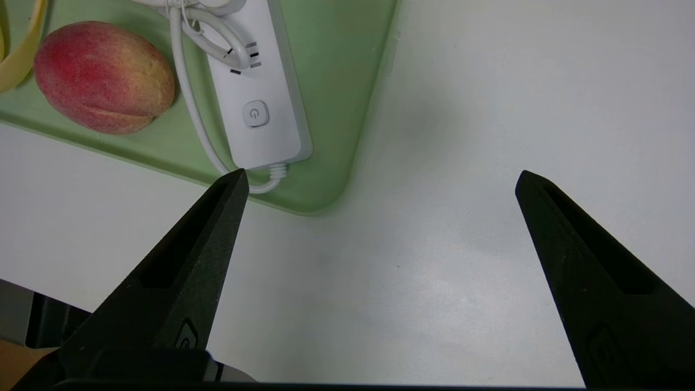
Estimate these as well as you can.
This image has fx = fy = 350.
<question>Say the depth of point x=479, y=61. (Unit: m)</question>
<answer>0.233</answer>
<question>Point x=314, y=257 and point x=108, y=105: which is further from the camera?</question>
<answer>point x=314, y=257</answer>
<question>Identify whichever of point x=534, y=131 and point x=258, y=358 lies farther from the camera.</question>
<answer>point x=258, y=358</answer>
